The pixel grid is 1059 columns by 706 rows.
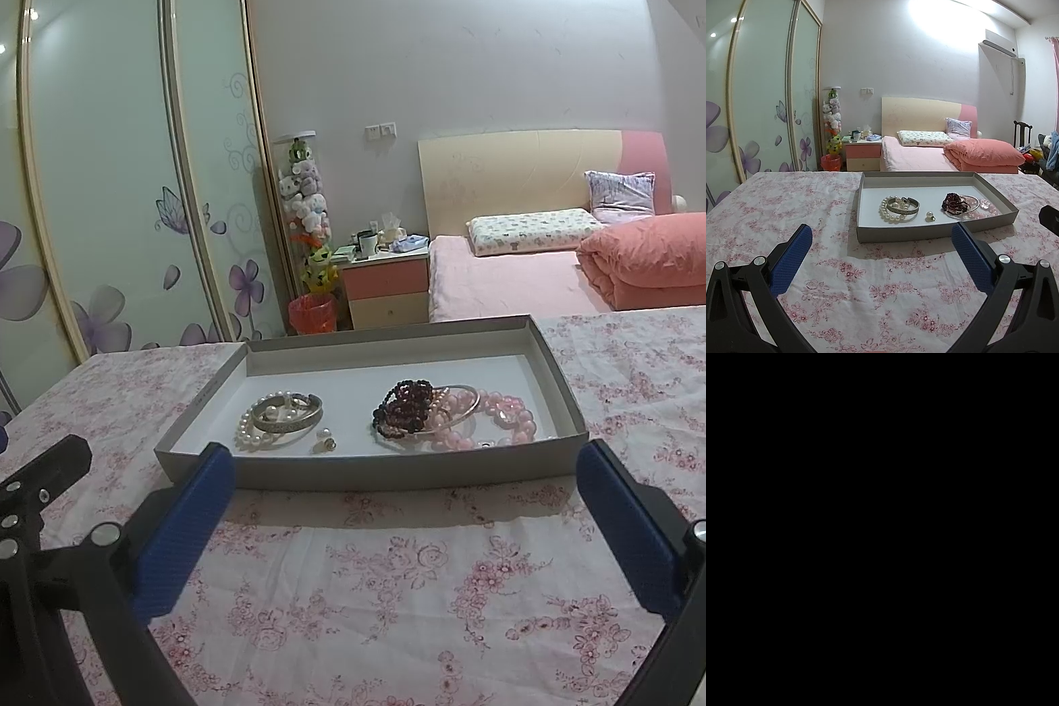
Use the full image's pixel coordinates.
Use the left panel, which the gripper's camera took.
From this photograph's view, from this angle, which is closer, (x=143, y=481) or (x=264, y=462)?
(x=264, y=462)

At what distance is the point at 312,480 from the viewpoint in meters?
0.278

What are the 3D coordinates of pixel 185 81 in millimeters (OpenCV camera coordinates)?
(-766, -1138, 1401)

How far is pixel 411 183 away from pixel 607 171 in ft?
3.674

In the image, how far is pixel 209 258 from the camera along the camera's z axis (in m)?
1.648

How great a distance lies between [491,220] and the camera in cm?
194.0

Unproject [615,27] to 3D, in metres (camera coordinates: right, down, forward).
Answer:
(1.426, -1.865, 1.447)

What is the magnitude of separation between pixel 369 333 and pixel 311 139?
206.1 cm

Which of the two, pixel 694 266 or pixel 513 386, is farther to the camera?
pixel 694 266

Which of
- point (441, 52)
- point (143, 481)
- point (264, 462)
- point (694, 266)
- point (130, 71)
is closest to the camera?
point (264, 462)

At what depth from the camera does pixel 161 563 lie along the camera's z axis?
7.3 cm

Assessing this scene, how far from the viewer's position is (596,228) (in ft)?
5.279

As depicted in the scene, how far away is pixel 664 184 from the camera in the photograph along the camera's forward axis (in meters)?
1.712

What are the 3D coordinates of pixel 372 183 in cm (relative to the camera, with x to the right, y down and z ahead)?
(9.1, -94.6, 218.7)

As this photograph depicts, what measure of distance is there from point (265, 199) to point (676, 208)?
94.47 inches

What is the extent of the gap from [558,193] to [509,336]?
1.964 m

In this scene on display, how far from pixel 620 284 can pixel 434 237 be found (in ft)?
4.107

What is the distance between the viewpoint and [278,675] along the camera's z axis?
0.528ft

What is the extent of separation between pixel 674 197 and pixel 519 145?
1.008 m

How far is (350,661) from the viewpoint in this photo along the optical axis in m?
0.165

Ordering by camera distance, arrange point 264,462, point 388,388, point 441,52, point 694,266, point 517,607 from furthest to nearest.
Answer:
point 441,52 > point 694,266 > point 388,388 > point 264,462 > point 517,607

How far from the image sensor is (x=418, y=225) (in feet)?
7.348
